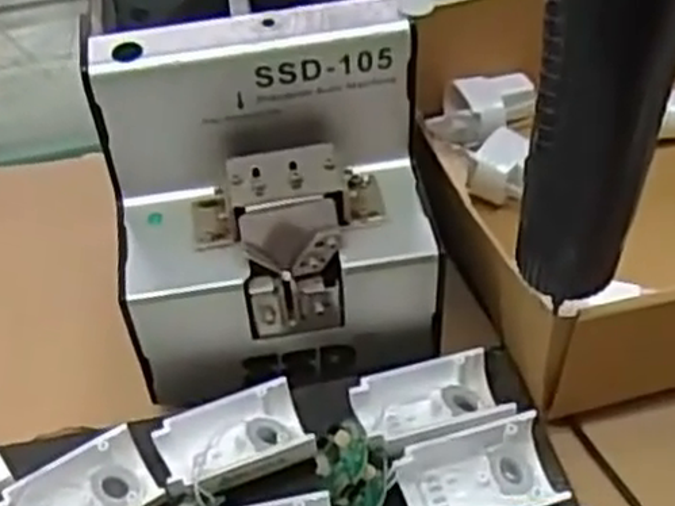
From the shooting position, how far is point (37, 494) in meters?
0.36

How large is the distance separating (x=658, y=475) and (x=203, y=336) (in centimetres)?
19.4

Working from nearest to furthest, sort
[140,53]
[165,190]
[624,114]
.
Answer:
[624,114]
[140,53]
[165,190]

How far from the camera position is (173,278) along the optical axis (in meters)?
0.37

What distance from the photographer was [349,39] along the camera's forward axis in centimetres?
36.1

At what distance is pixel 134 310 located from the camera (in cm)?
36.8

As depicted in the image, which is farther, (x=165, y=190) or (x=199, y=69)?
(x=165, y=190)

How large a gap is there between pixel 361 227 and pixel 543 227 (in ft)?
0.30

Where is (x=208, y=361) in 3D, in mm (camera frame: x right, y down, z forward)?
(-54, 45, 398)

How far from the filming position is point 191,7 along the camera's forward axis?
435mm

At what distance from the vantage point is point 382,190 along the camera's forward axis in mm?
393

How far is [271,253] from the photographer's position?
373 mm

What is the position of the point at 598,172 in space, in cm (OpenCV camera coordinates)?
(7.5, -2.3, 28.3)

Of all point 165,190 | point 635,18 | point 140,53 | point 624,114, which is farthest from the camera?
point 165,190

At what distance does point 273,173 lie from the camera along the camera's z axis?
1.217 ft

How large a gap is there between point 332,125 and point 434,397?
0.12 meters

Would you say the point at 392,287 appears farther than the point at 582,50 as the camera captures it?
Yes

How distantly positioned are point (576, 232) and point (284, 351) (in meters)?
0.14

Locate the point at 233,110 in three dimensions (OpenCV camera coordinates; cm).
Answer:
(-4.1, -5.6, 37.3)

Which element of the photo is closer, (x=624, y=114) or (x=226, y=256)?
(x=624, y=114)

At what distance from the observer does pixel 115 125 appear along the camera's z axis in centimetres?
37.0

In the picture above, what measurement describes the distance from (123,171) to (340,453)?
0.14 meters

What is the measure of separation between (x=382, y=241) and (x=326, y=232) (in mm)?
24
